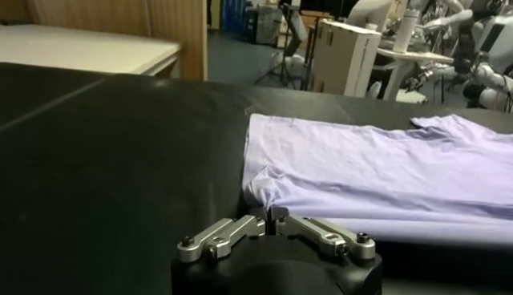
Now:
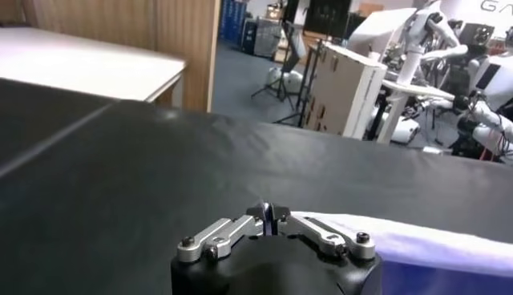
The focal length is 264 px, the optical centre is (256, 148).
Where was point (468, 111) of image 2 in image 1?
[471, 75]
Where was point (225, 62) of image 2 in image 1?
[227, 52]
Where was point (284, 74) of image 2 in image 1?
[285, 58]
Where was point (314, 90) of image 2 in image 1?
[314, 68]
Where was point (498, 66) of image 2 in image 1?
[503, 26]
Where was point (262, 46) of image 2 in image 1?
[264, 34]
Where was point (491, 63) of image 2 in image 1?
[495, 24]
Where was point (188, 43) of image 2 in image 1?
[182, 28]
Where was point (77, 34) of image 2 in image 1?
[77, 28]
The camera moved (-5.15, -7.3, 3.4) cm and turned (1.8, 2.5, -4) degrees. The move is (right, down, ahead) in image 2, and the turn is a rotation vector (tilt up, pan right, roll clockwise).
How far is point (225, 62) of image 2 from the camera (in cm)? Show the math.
Same point in image 1: (227, 52)
Lens distortion: small
Without the rotation = (227, 52) rotated by (-1.8, -2.5, 4) degrees = (222, 59)
Disparity in x = 222 - 225 = -3 px, too small to triangulate
Depth ≈ 504.7 cm
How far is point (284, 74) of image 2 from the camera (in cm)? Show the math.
Same point in image 1: (285, 58)
Lens distortion: small
Without the rotation = (285, 58) rotated by (-1.8, -2.5, 4) degrees = (279, 69)
Disparity in x = 279 - 284 = -5 px, too small to triangulate
Depth ≈ 378.2 cm
